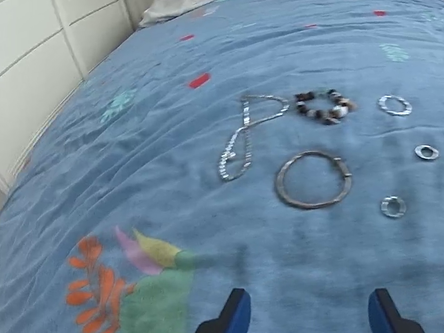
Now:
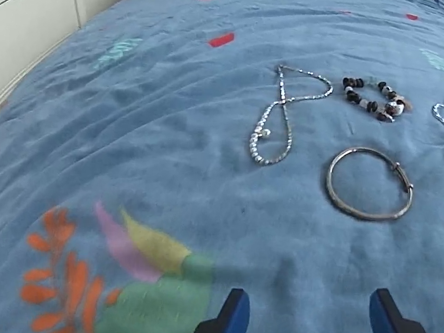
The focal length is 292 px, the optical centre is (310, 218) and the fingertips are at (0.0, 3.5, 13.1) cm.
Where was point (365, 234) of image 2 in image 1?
[306, 220]
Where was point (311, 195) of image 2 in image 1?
[264, 197]
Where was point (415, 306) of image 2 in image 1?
[345, 271]
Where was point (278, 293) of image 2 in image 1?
[239, 271]
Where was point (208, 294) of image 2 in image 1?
[193, 276]
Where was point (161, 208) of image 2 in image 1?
[160, 224]
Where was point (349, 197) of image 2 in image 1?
[295, 193]
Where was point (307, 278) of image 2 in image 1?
[259, 257]
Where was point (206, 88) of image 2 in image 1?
[187, 128]
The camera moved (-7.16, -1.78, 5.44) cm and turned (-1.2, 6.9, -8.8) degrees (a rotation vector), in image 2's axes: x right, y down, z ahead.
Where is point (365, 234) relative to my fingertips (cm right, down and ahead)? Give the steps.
Match in image 1: (306, 220)
Lens distortion: small
Without the rotation = (306, 220) rotated by (1.2, -6.9, 8.8) degrees = (271, 211)
Parallax in x = 271 - 365 = -94 px
Pixels from centre = 271 - 310 = -39 px
Depth = (focal length * move right - pixels from centre * move ahead) / parallax = (292 * (-7.16) - (-39) * 5.44) / (-94) = (-2090.72 - (-212.16)) / (-94) = -1878.56 / (-94) = 20.0 cm
Right of the camera = (x - centre x) * depth / focal length = (365 - 310) * 20.0 / 292 = 3.8 cm
Down from the camera = (y - centre y) * depth / focal length = (234 - 218) * 20.0 / 292 = 1.1 cm
Offset = (right, down, depth) - fingertips = (3.8, 1.1, 20.0) - (0.0, 3.5, 13.1) = (3.8, -2.4, 6.9) cm
Between the fingers? no
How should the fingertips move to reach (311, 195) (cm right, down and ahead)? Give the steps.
Match in image 1: (264, 197)
Lens distortion: small
Without the rotation = (264, 197) rotated by (1.2, -6.9, 8.8) degrees = (231, 180)
Parallax in x = 231 - 311 = -80 px
Pixels from centre = 231 - 310 = -79 px
Depth = (focal length * move right - pixels from centre * move ahead) / parallax = (292 * (-7.16) - (-79) * 5.44) / (-80) = (-2090.72 - (-429.76)) / (-80) = -1660.96 / (-80) = 20.8 cm
Right of the camera = (x - centre x) * depth / focal length = (311 - 310) * 20.8 / 292 = 0.1 cm
Down from the camera = (y - centre y) * depth / focal length = (195 - 218) * 20.8 / 292 = -1.6 cm
Offset = (right, down, depth) - fingertips = (0.1, -1.6, 20.8) - (0.0, 3.5, 13.1) = (0.1, -5.1, 7.7) cm
Between the fingers? no
